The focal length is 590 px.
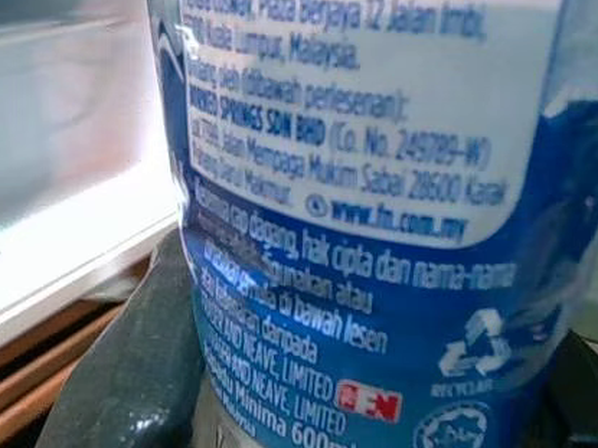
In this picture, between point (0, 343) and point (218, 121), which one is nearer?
point (218, 121)

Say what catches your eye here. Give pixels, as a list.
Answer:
- label (381,153)

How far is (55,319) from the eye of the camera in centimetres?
49.5

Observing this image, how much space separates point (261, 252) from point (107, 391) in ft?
0.072

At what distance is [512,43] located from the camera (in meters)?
0.050

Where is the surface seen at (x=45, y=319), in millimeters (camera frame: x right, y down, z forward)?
(-212, 79, 487)

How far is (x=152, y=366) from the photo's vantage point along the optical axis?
0.064 m

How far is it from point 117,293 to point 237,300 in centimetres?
49.6

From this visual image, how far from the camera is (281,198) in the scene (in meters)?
0.057

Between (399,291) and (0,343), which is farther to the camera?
(0,343)

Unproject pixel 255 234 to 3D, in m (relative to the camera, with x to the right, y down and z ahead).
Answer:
(-0.004, 0.001, 0.059)

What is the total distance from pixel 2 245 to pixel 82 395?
1.782 ft

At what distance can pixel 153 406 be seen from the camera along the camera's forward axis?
6.0 centimetres

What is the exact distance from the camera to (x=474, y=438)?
0.203 ft

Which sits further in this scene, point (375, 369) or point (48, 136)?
point (48, 136)

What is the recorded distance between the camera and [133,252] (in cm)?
54.9

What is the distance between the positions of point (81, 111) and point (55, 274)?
24.4 centimetres

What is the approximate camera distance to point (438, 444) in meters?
0.061
